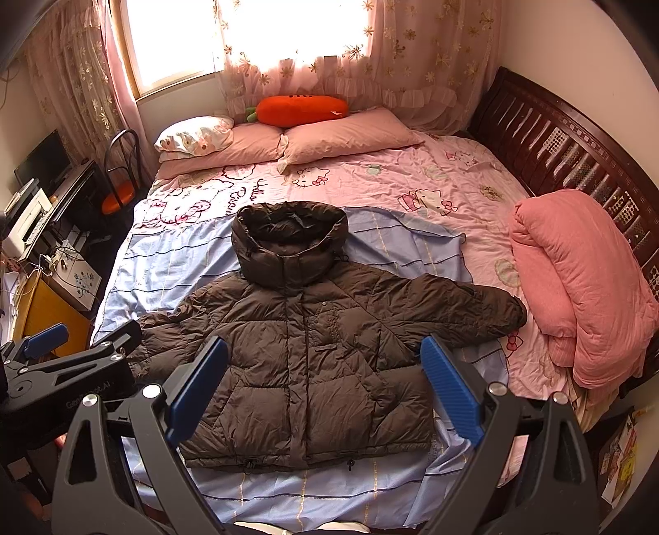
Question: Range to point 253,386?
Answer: Approx. 20.1 in.

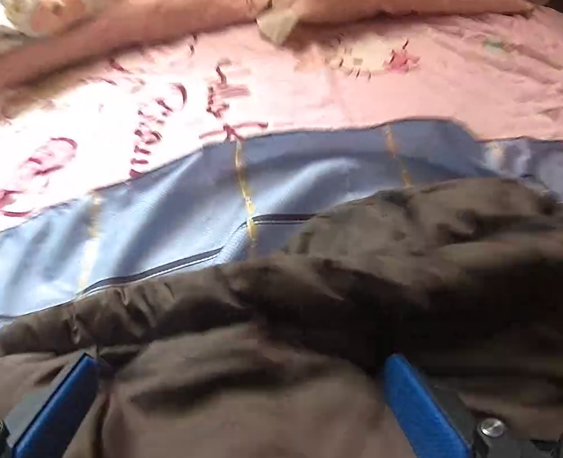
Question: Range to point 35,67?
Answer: Approx. 19.7 in.

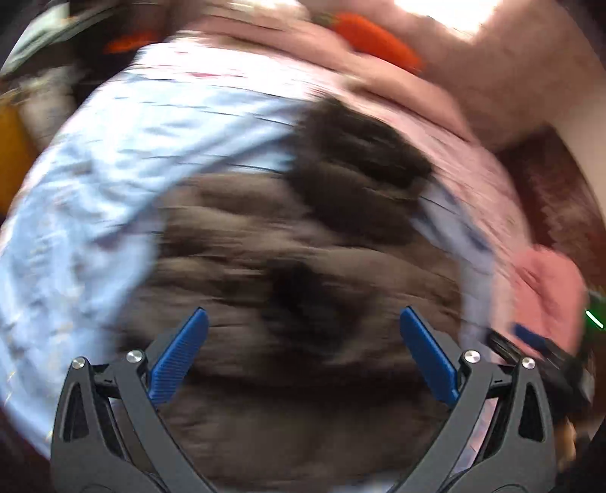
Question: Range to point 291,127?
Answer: Approx. 18.8 in.

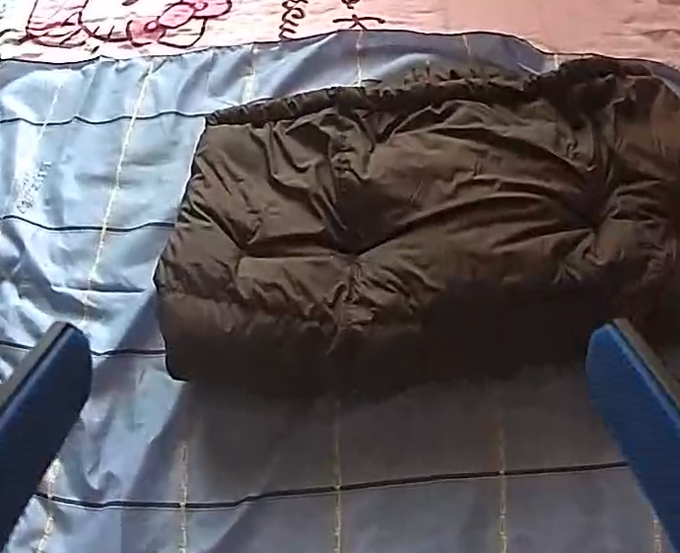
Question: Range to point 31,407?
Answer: Approx. 3.6 in.

